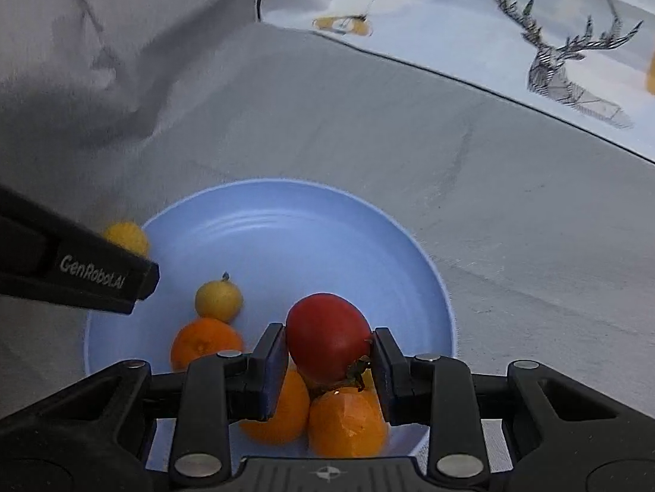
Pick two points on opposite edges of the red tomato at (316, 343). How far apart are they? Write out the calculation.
True size ~ 2.6 cm
Endpoints: (296, 364), (354, 306)
Size in pixels = sqrt((354 - 296)**2 + (364 - 306)**2) = 82 px
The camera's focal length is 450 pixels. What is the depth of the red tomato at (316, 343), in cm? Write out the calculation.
Distance from the camera = focal length * true size / size in pixels = 450 * 2.6 / 82 = 14.3 cm
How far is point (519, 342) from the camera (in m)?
0.243
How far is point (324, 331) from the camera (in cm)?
13.1
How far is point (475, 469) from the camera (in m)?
0.056
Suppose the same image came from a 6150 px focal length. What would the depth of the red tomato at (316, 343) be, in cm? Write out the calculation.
Distance from the camera = focal length * true size / size in pixels = 6150 * 2.6 / 82 = 195.0 cm
